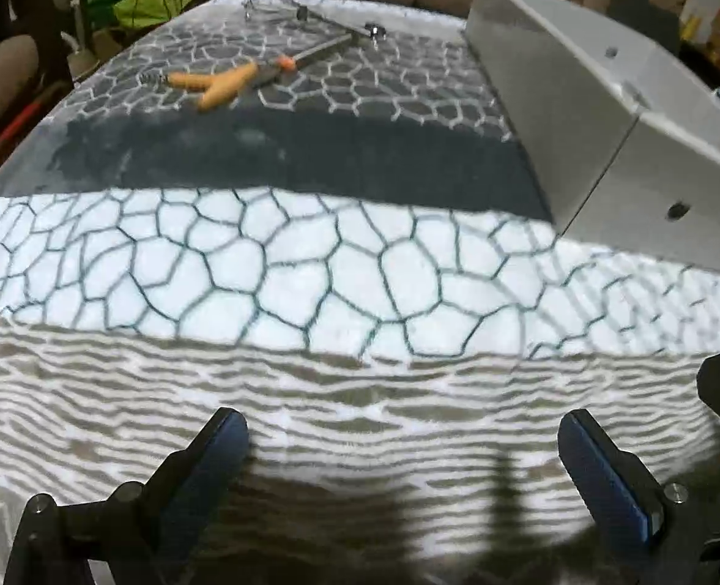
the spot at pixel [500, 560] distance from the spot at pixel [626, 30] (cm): 64.9
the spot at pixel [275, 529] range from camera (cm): 11.6
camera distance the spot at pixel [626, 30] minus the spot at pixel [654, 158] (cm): 20.0
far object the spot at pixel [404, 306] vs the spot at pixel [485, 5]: spot at pixel [485, 5]
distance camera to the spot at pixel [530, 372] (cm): 16.2
